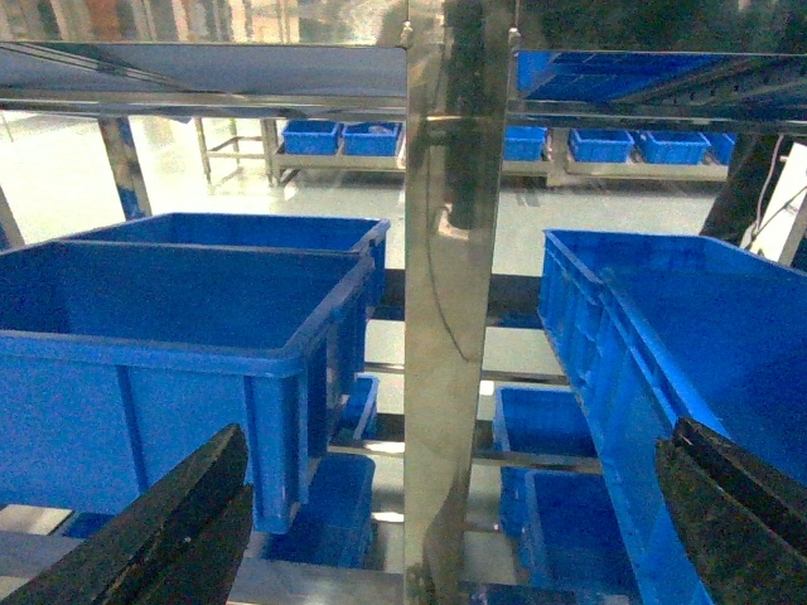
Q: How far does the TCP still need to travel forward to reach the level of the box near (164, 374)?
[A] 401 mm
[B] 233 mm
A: [B] 233 mm
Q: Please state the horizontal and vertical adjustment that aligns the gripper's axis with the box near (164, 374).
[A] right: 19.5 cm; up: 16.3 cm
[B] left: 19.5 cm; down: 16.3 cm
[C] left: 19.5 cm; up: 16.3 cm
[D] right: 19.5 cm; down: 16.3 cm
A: [B] left: 19.5 cm; down: 16.3 cm
